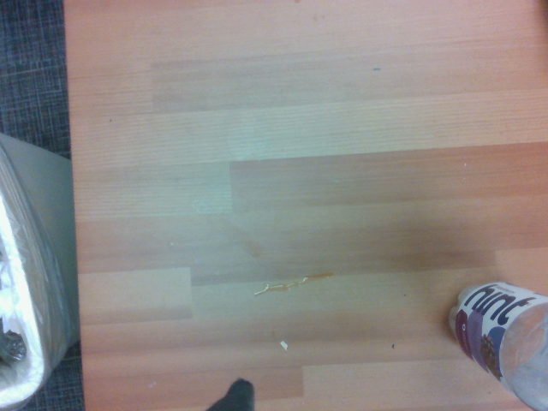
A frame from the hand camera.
Say the depth of the thin yellowish scrap at (293, 284). -> 43.0 cm
Determine the distance from the thin yellowish scrap at (293, 284) to the point at (68, 14). -> 29.3 cm
From where this photo was taken, how far away is the point at (214, 320)? -> 43.0 cm
Range to the point at (108, 69)? -> 43.5 cm
